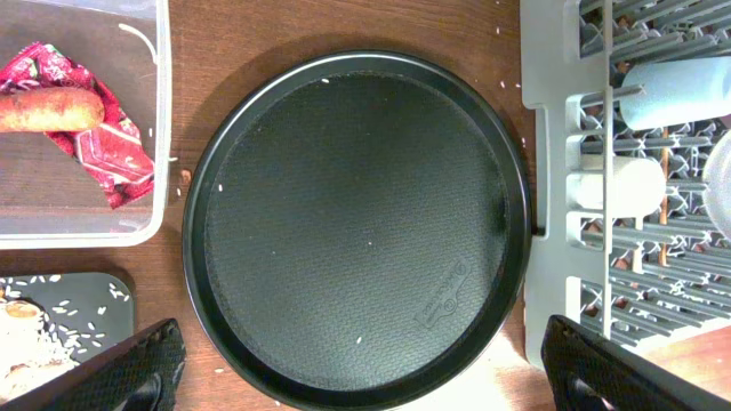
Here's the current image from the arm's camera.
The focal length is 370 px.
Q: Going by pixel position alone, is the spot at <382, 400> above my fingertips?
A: No.
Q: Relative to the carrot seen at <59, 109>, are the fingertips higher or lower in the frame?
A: The fingertips are lower in the frame.
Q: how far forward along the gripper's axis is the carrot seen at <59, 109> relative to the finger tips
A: The gripper's remaining advance to be level with the carrot seen at <59, 109> is 0.197 m.
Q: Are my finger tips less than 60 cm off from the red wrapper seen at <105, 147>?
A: Yes
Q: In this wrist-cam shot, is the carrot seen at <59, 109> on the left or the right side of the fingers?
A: To line up with the carrot seen at <59, 109>, the gripper must shift left.
